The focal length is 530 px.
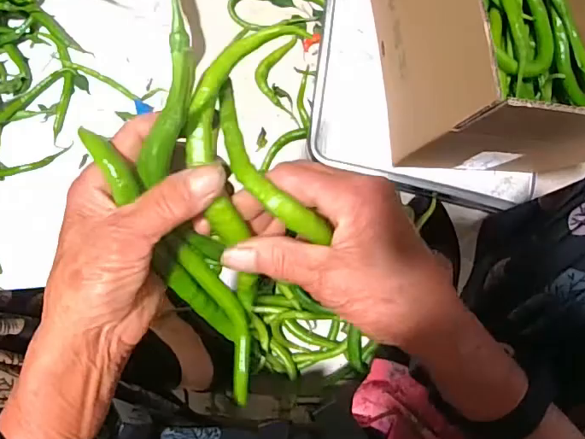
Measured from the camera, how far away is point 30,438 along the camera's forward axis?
9.60 inches

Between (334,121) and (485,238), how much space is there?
21.9 centimetres

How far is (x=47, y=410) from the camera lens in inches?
9.74

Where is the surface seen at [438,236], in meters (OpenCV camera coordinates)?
(0.196, 0.018, 0.687)

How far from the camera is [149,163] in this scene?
254 millimetres

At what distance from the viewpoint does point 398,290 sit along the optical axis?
24.6 cm

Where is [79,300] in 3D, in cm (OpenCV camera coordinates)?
(-10.4, 3.9, 24.1)

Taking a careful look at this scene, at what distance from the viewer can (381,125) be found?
620mm

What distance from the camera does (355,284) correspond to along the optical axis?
0.25 metres

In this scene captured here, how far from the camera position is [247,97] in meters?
0.70

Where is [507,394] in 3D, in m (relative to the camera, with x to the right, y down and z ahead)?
(0.119, 0.087, 0.253)

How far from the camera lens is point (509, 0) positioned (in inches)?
16.65

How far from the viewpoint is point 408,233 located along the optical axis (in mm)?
252
